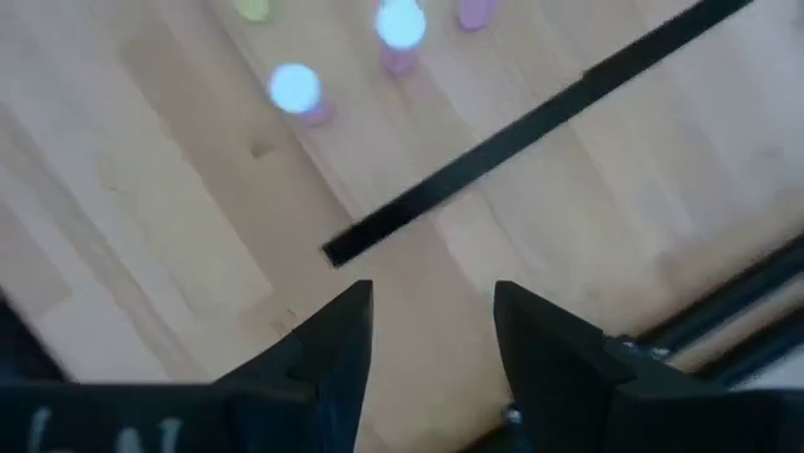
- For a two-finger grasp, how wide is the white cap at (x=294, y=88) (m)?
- Just about 0.028 m.
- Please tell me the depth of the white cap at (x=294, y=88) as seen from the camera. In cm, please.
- 22.2 cm from the camera.
